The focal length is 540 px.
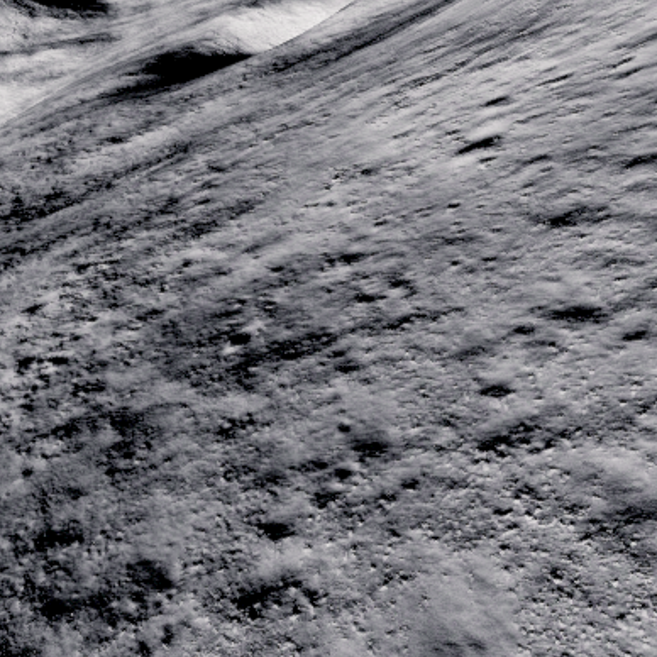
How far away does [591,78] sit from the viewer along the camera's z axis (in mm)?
15285

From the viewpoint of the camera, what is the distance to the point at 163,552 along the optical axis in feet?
31.4

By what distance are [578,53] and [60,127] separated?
81891 mm

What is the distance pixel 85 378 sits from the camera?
1699cm

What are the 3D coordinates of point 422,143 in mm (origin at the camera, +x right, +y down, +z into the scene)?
(3372, -6436, 18768)

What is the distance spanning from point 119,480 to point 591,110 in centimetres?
1460

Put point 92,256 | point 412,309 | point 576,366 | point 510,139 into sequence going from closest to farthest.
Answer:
point 576,366 → point 412,309 → point 510,139 → point 92,256

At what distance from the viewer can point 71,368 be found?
18.1m

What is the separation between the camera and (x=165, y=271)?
21446 millimetres

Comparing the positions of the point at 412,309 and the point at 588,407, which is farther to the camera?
the point at 412,309

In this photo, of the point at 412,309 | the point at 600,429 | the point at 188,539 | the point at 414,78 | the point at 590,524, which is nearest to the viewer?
the point at 590,524

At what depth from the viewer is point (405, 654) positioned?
6.10 meters

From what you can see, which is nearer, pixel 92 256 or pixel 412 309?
pixel 412 309

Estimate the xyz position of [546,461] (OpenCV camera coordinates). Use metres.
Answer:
(2.99, 1.82, 6.99)

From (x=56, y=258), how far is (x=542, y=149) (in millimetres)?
25828

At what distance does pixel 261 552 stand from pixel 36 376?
43.8 ft

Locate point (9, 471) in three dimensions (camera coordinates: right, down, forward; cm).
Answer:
(-769, 355, 1457)

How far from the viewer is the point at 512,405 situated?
26.4ft

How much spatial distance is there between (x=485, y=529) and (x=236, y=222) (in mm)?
17691

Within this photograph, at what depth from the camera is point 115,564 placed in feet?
32.7

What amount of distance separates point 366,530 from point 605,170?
30.7 feet

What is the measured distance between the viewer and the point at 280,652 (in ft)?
22.9

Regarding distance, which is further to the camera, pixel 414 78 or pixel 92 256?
pixel 92 256
